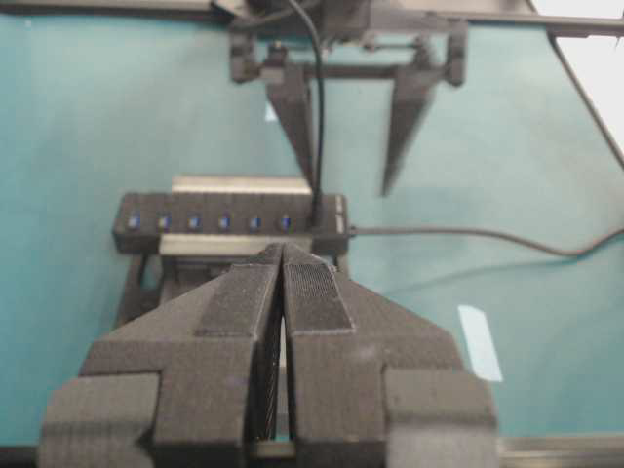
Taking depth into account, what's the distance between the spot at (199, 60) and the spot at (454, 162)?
305mm

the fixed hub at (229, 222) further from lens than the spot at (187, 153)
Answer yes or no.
no

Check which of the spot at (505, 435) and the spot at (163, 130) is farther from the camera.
the spot at (163, 130)

